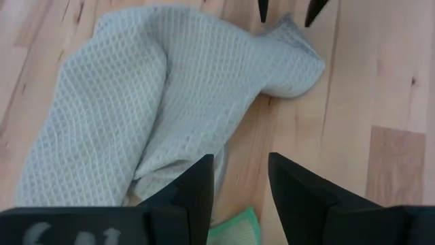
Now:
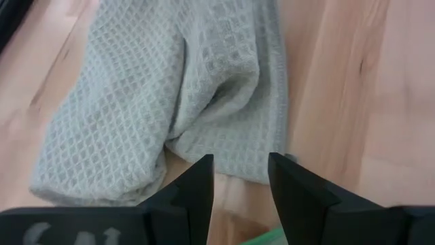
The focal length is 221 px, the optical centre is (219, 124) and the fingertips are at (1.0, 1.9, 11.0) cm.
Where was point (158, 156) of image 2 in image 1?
[126, 192]
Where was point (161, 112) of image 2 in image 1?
[133, 156]
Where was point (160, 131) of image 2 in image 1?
[129, 172]
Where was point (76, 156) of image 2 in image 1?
[57, 189]
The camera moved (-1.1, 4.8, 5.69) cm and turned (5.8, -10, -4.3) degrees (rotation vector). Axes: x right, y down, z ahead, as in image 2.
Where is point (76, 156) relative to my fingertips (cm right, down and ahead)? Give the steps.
In image 1: (57, 189)
Lens distortion: small
Corrected for the turn = (57, 189) rotated by (-5.8, 10, 4.3) degrees = (102, 196)
Disparity in y = 196 - 156 = 40 px
Pixels from centre = 196 - 124 = 72 px
Depth = (focal length * move down - pixels from centre * move ahead) / disparity = (221 * 4.8 - 72 * 5.69) / 40 = (1060.8 - 409.68) / 40 = 651.12 / 40 = 16.3 cm
Right of the camera = (x - centre x) * depth / focal length = (76 - 219) * 16.3 / 221 = -10.5 cm
Down from the camera = (y - centre y) * depth / focal length = (156 - 124) * 16.3 / 221 = 2.4 cm
Offset = (right, down, depth) - fingertips = (-10.5, 2.4, 16.3) - (1.0, 1.9, 11.0) = (-11.5, 0.5, 5.3) cm
If I closed now, would that point be between the fingertips? no
